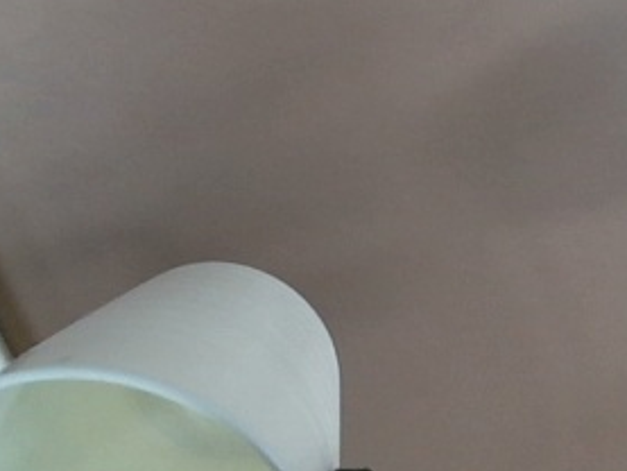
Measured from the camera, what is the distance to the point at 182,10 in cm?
31.3

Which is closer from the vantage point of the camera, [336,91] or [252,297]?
[252,297]

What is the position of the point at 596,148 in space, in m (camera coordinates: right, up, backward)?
(0.103, 0.032, -0.311)

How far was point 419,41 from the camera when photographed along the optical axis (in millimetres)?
306

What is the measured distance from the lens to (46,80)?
12.94 inches

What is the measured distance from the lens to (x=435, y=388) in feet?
1.170

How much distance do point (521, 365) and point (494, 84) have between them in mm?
115

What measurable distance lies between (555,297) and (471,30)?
109mm

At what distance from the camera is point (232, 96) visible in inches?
12.68

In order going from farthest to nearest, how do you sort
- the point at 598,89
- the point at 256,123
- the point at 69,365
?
1. the point at 256,123
2. the point at 598,89
3. the point at 69,365

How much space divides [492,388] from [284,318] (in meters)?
0.183

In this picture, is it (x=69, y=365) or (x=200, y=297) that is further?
(x=200, y=297)

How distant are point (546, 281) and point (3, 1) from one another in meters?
0.226

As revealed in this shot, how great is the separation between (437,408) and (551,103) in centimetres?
13.4

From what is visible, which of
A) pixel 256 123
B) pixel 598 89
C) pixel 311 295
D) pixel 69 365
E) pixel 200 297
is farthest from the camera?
pixel 311 295

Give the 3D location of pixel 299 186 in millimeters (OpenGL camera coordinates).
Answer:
(-5, 19, -332)

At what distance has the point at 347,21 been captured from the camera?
306 millimetres

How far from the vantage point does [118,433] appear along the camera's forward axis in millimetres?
217

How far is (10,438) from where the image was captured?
183 mm

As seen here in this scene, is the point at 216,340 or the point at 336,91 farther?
the point at 336,91

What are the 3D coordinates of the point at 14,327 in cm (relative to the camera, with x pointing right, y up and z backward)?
(-12.1, -3.7, -37.0)

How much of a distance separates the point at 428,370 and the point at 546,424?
54 mm

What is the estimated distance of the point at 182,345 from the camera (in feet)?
0.505
